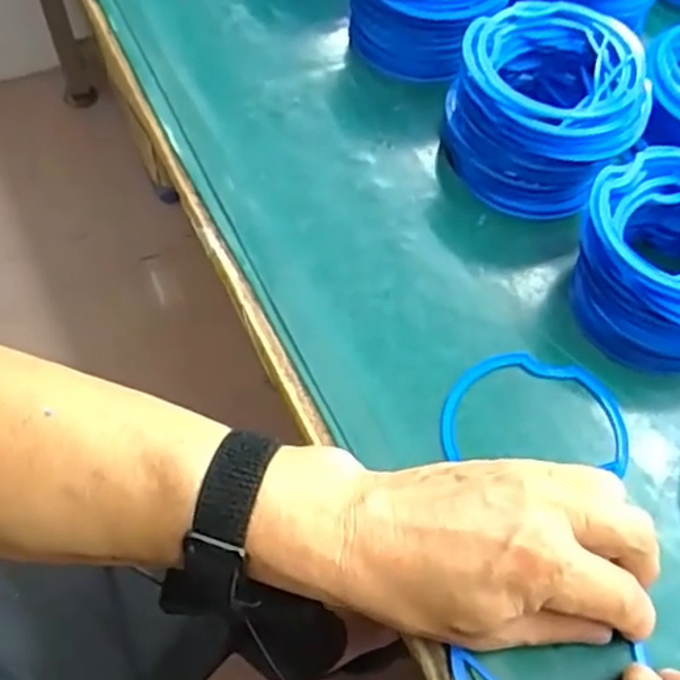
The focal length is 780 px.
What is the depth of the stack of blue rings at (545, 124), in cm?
45.4
